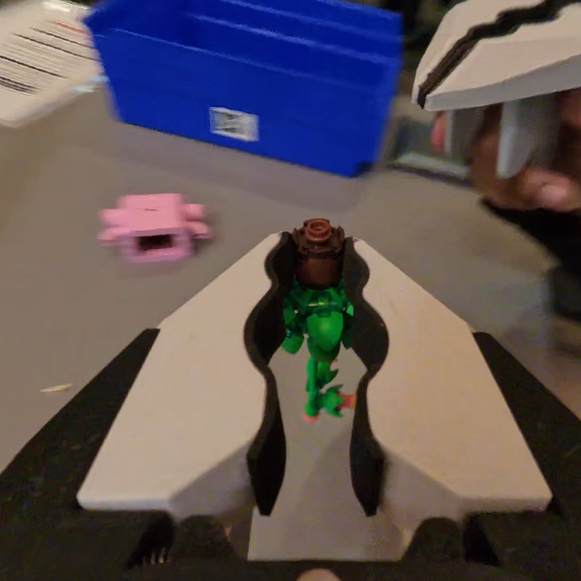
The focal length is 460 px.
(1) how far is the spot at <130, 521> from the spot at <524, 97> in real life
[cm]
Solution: around 16.0 cm
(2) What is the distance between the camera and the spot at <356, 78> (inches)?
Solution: around 23.2 in
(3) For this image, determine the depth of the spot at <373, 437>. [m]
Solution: around 0.072 m
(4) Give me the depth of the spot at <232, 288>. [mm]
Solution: around 109 mm
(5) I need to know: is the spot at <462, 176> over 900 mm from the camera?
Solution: no
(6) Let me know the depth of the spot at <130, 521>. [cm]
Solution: around 6.4 cm
